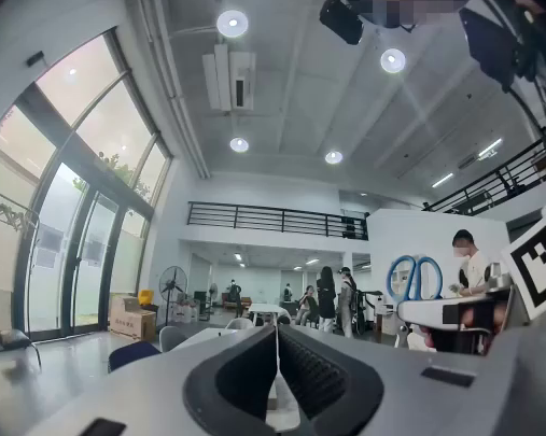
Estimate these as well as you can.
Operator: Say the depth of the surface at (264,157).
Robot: around 5798 mm
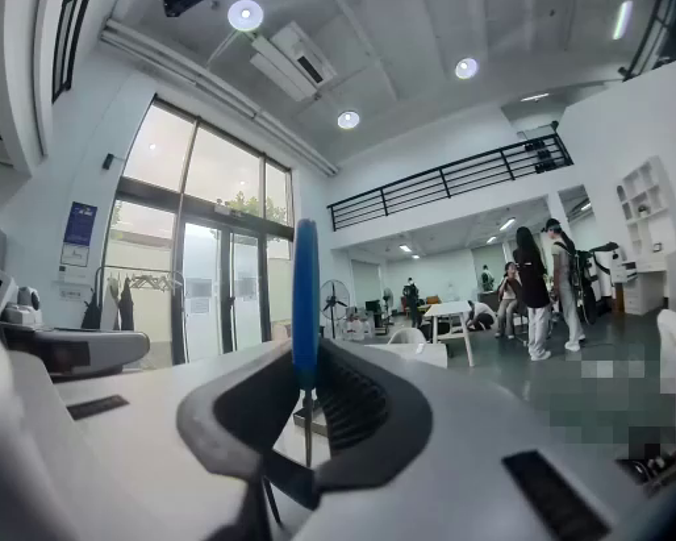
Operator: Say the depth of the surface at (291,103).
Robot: around 3786 mm
